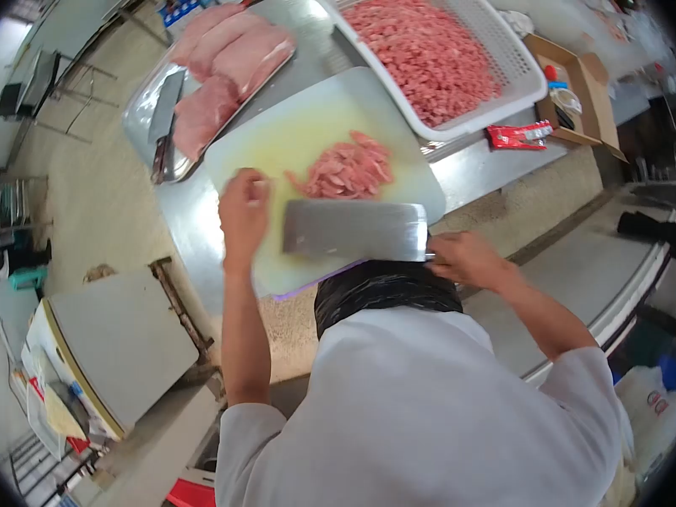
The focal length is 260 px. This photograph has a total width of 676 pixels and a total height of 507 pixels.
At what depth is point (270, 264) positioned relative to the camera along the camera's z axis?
50.8 centimetres

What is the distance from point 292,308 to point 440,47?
144.4cm

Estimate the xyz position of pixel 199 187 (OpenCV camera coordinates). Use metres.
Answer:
(-0.319, -0.151, 0.524)

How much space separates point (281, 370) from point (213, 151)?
150.8 cm

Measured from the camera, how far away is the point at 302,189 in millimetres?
459

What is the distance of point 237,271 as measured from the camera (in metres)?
0.342

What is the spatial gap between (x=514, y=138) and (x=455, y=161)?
0.547 feet

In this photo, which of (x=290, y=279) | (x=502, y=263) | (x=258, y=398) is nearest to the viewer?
(x=502, y=263)

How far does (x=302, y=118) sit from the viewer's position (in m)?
0.445

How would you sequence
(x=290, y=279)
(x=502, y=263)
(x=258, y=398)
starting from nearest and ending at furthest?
(x=502, y=263)
(x=258, y=398)
(x=290, y=279)

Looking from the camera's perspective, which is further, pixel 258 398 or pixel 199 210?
pixel 199 210

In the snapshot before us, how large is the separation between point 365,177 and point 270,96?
0.925ft

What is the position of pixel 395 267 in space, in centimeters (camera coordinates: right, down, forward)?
(13.5, 3.3, 60.4)

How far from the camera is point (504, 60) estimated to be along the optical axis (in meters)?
0.352

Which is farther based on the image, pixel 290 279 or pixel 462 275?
pixel 290 279

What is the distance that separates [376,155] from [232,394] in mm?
475

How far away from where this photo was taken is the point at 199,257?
1.814ft

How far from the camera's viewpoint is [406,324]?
316 millimetres

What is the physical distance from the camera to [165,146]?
46.7cm

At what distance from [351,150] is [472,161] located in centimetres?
26.0

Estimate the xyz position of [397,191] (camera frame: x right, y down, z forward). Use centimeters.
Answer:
(10.9, -11.2, 45.3)

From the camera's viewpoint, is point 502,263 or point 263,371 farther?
point 263,371

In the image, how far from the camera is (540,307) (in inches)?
11.54
